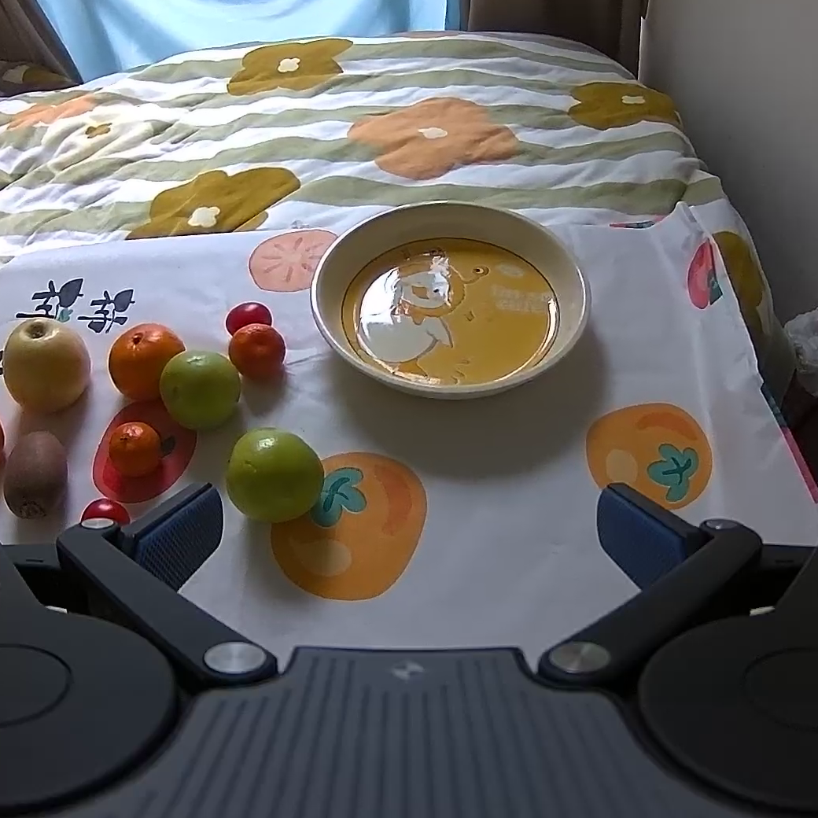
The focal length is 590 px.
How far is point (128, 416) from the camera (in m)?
0.393
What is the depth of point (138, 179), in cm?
96.8
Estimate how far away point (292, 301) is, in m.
0.464
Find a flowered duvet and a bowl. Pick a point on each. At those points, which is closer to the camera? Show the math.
Flowered duvet: at (285, 133), depth ≈ 101.0 cm
Bowl: at (438, 300), depth ≈ 45.0 cm
Depths: 45.0 < 101.0
Answer: bowl
